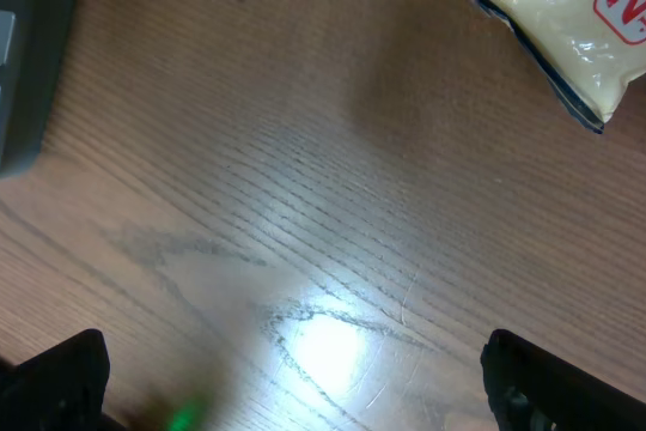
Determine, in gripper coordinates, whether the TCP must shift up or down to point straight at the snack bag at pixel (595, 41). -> Move up.
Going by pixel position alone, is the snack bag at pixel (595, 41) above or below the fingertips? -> In the 2D image, the snack bag at pixel (595, 41) is above the fingertips.
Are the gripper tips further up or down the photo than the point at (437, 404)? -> The gripper tips are further up in the photo.
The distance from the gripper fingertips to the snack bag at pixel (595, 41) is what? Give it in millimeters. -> 144 millimeters away.
